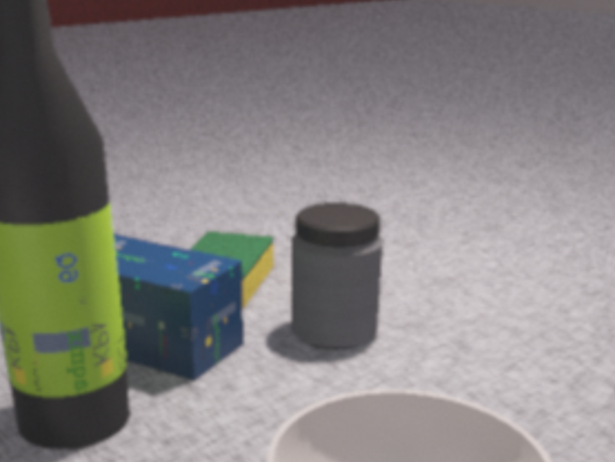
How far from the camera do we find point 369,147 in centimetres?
124.7

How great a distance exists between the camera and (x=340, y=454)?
1.496 ft

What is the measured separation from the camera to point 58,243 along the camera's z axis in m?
0.454

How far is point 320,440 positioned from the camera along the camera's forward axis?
17.74 inches

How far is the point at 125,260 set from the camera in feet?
2.002
